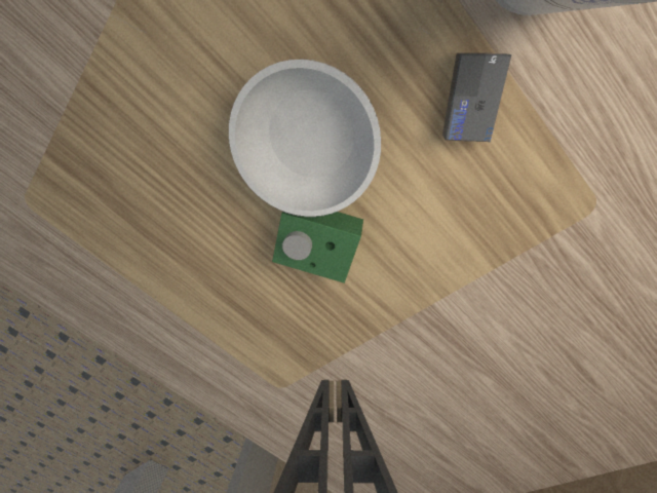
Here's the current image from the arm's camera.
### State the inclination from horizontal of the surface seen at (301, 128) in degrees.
0°

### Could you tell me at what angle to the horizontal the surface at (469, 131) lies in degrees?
0°

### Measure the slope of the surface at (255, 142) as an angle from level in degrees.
50°

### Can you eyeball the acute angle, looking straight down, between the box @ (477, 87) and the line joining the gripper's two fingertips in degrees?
89°

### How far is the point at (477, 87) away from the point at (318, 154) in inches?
4 inches

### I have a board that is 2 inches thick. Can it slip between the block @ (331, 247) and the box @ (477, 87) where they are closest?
yes

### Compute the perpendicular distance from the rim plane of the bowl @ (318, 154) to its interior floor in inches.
1 inch

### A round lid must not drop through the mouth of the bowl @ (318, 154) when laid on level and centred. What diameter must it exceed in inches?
4 inches

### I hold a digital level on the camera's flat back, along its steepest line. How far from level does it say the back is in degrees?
33°

